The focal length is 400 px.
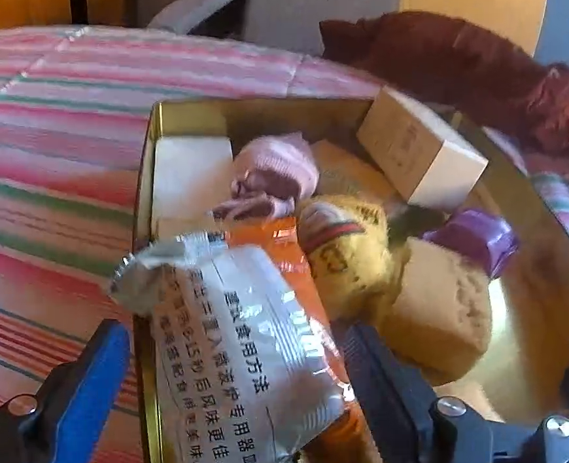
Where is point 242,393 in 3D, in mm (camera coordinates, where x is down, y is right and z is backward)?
(46, -11, -108)

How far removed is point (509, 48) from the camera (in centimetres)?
39.8

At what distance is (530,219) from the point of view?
0.27m

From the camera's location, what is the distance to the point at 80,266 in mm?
228

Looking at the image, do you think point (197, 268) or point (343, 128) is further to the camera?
point (343, 128)

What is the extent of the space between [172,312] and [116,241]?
145mm

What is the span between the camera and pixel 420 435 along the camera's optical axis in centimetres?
7.1

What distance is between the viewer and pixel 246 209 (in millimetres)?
214

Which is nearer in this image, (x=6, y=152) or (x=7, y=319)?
(x=7, y=319)

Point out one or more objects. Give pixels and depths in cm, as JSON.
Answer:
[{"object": "gold tin tray", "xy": [565, 264], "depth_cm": 23.7}, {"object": "dark red cloth", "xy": [505, 74], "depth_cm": 38.5}]

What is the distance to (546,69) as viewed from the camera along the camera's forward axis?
0.36 metres

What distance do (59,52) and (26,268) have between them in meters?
0.37

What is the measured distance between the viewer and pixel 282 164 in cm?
24.6

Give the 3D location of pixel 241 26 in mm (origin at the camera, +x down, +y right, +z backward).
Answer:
(-548, -105, -974)

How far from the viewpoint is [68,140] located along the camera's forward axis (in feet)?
1.02

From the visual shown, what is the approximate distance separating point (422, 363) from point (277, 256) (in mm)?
111

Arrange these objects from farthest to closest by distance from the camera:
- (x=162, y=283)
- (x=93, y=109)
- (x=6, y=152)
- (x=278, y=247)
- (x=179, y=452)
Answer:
(x=93, y=109) > (x=6, y=152) > (x=278, y=247) > (x=162, y=283) > (x=179, y=452)

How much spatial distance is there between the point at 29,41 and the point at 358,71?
0.48m
